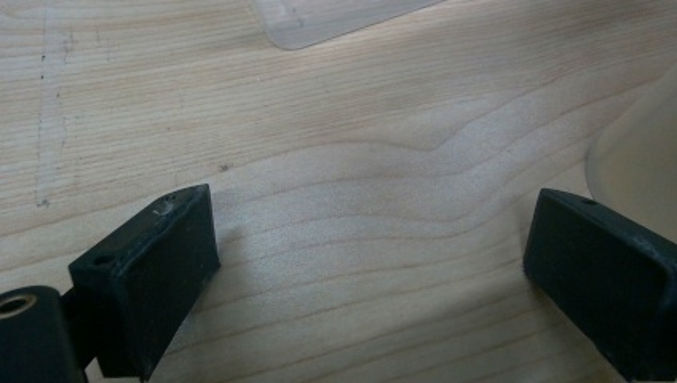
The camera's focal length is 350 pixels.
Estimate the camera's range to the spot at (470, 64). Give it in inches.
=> roughly 5.2 in
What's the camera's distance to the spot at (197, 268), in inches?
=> roughly 3.1 in
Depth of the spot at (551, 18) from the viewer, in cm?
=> roughly 14.3 cm
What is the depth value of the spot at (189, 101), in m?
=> roughly 0.122 m
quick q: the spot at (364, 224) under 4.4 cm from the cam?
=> no
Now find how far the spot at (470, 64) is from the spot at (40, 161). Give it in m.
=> roughly 0.152 m
